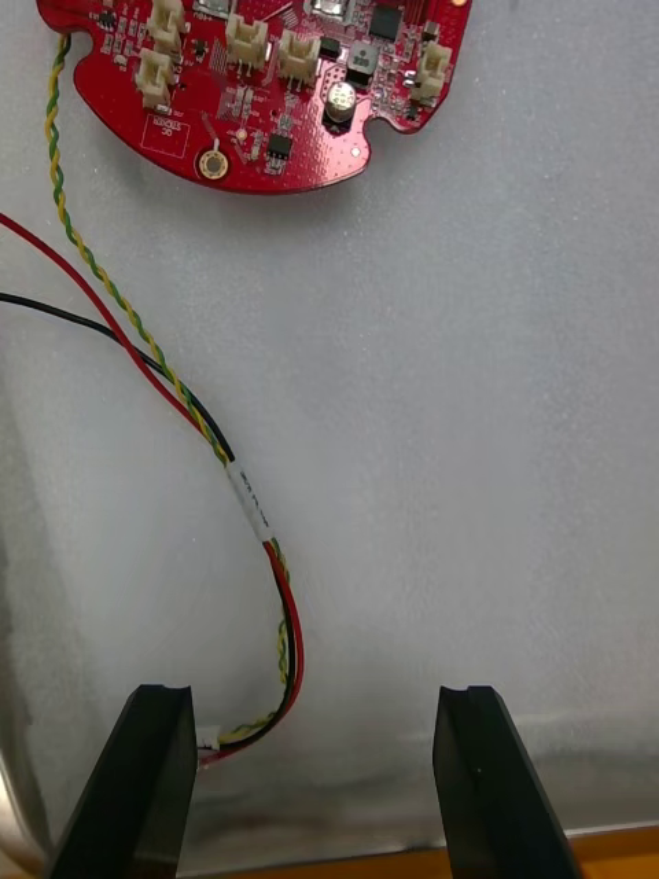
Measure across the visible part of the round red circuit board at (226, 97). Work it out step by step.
Actual span ≈ 7.9 cm
Edges: (81, 97), (446, 97)
Span in the image = 446 − 81 = 365 px
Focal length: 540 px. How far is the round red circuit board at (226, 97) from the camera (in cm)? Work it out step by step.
Distance = focal length × actual span / span in the image = 540 × 7.9 / 365 = 11.7 cm
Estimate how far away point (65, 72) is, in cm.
12.4
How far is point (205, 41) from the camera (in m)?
0.113
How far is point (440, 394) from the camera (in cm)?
14.4
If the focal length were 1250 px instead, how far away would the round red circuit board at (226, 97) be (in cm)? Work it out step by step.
Distance = focal length × actual span / span in the image = 1250 × 7.9 / 365 = 27.1 cm
